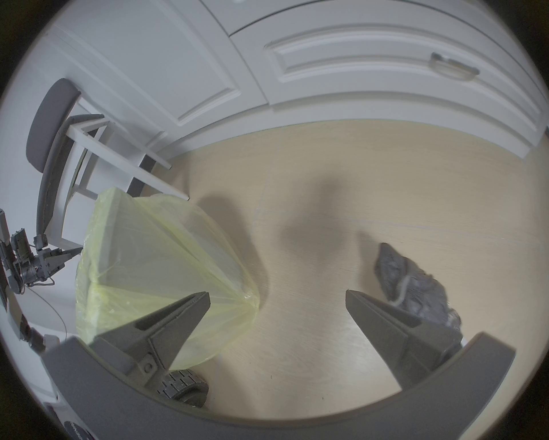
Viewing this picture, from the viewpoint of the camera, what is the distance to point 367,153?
9.94 inches

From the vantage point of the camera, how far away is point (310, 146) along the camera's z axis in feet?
1.037

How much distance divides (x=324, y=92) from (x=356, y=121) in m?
0.104

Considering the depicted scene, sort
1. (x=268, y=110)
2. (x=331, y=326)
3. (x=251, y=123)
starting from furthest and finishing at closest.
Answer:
(x=251, y=123) → (x=268, y=110) → (x=331, y=326)

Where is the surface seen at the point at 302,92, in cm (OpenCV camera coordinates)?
(6.1, -27.5, 25.5)

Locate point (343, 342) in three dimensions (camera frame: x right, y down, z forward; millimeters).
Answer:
(105, 184, 172)

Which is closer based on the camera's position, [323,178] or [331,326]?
[331,326]

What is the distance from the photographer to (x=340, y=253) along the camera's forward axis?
0.728ft

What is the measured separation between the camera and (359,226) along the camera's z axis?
0.724 feet

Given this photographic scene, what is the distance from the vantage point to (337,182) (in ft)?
0.859

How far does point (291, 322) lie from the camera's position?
216mm

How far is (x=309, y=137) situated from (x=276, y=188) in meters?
0.156

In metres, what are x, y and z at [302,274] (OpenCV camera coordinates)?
(0.048, 0.090, 0.238)

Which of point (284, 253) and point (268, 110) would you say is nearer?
point (284, 253)

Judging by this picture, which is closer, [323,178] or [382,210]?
[382,210]

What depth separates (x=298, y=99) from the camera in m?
0.282

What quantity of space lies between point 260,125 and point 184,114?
26.3cm

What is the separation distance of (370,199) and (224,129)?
47.5 cm

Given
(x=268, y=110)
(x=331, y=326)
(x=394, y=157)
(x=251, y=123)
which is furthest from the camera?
(x=251, y=123)

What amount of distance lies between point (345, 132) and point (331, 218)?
0.209 metres

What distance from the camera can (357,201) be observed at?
235mm

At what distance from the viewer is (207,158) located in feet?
1.620

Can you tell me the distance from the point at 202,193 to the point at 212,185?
4.4 centimetres
